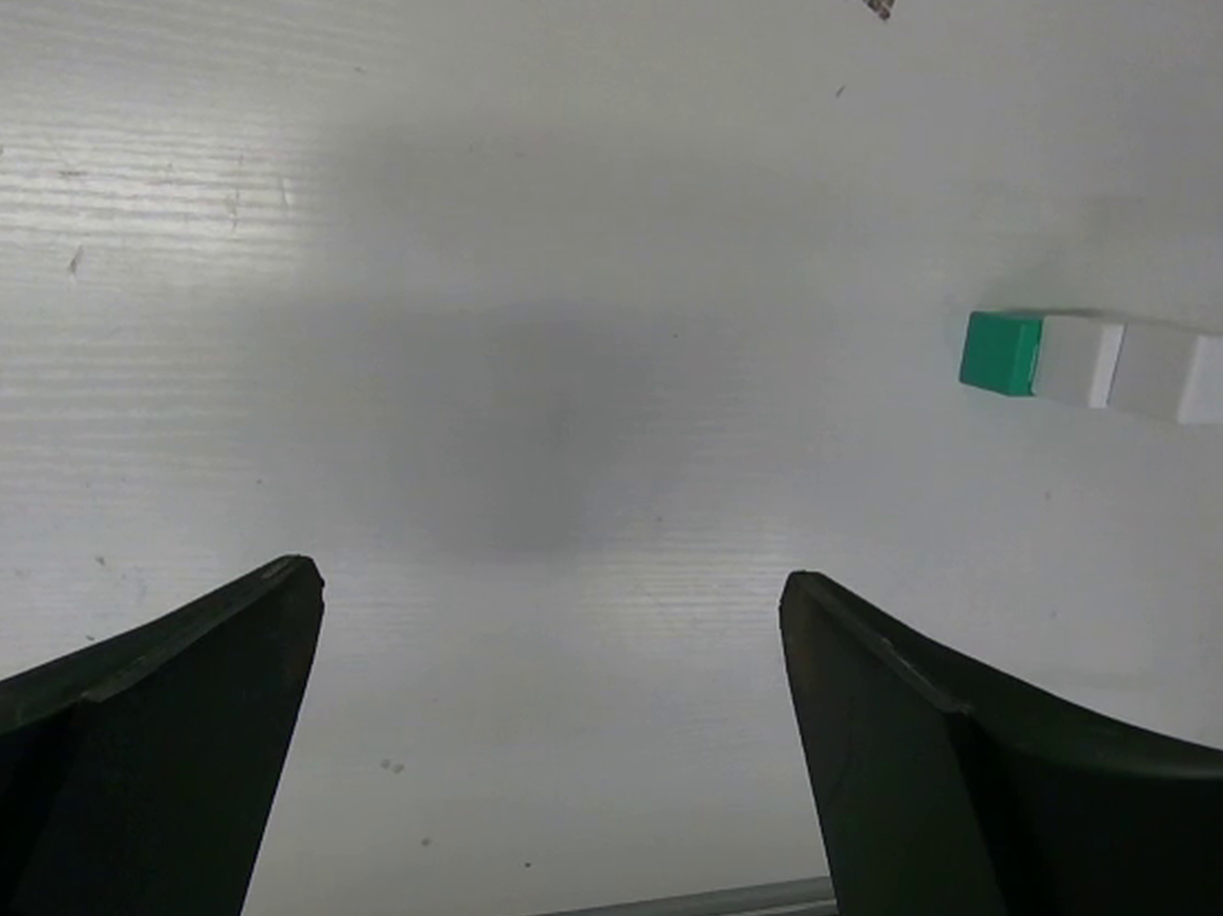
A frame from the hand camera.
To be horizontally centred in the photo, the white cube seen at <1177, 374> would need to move left.
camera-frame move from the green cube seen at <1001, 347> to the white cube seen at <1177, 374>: 0.031 m right, 0.017 m down and 0.056 m back
